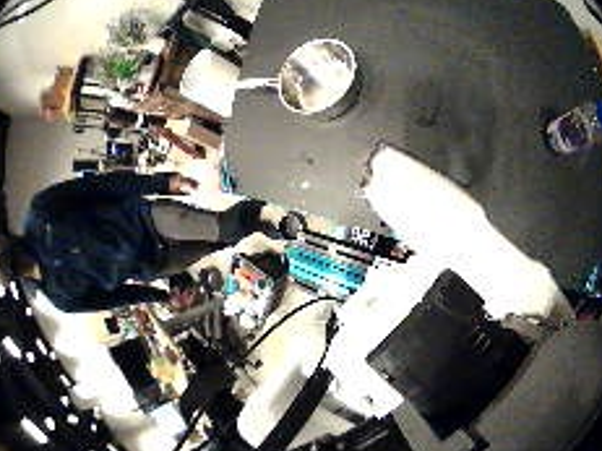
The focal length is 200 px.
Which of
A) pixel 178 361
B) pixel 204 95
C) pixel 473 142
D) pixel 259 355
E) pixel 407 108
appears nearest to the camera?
pixel 473 142

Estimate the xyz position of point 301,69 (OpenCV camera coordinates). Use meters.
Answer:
(-0.001, -0.383, 0.409)

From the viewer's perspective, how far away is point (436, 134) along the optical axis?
0.32 meters

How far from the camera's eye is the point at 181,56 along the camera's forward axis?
0.84m

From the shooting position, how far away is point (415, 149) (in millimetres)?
348

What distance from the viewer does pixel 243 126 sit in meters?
0.57

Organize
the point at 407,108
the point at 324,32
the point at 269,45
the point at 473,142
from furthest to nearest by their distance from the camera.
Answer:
the point at 269,45, the point at 324,32, the point at 407,108, the point at 473,142

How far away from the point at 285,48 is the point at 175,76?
2.900 ft

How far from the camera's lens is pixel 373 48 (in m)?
0.35

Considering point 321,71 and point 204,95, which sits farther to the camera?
point 204,95

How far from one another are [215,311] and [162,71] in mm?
2279

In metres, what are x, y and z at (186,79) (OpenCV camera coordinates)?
(-0.663, -0.817, 0.870)

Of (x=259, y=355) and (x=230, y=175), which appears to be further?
(x=259, y=355)

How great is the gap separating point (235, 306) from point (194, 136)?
4.756 feet

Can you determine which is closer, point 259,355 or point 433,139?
point 433,139

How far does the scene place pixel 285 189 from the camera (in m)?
0.52

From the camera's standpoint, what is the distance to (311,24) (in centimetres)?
41.1

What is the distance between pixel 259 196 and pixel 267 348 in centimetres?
214.1

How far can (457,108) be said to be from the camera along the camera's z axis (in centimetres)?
28.8

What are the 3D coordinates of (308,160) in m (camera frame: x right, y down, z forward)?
(0.019, -0.159, 0.476)

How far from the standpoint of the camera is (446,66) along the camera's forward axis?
0.28 metres

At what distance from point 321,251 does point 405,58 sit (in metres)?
0.55

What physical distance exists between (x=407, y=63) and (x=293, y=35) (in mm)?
363
